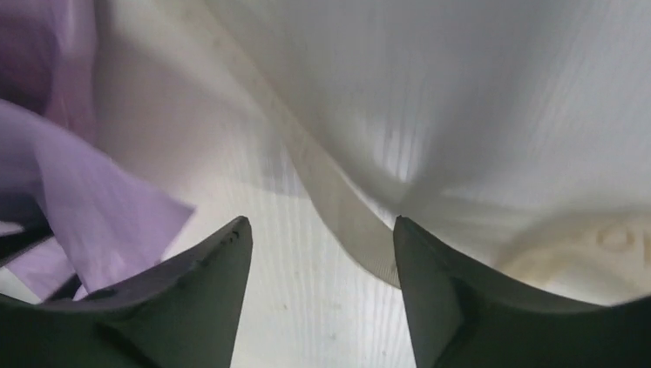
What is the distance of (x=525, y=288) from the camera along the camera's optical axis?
78 mm

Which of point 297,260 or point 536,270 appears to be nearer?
point 536,270

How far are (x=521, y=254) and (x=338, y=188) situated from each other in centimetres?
8.1

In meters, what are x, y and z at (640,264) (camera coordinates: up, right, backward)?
(-0.030, 0.118, -0.138)

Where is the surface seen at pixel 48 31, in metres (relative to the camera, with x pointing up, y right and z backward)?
(0.054, -0.097, -0.127)

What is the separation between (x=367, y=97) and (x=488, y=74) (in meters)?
0.04

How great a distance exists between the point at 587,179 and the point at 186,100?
0.15 meters

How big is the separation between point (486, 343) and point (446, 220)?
0.09 m

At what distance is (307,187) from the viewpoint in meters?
0.16

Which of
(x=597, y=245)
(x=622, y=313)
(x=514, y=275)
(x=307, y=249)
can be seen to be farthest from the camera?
(x=307, y=249)

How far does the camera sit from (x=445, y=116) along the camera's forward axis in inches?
4.70

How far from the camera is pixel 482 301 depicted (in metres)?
0.07

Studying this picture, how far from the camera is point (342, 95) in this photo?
12.6 cm

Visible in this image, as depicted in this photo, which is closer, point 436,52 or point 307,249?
point 436,52

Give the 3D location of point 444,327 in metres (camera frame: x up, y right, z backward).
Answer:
(-0.034, 0.028, -0.088)

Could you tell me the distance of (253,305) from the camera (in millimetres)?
274

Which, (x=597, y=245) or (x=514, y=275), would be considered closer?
(x=597, y=245)

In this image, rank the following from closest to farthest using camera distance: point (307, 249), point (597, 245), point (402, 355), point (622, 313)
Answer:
point (622, 313) → point (597, 245) → point (307, 249) → point (402, 355)

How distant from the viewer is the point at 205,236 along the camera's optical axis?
21.4 centimetres

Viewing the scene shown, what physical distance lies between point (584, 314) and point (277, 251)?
17.6 cm

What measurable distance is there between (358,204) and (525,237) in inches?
2.66

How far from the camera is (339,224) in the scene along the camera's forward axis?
0.575 feet

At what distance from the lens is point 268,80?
0.13m
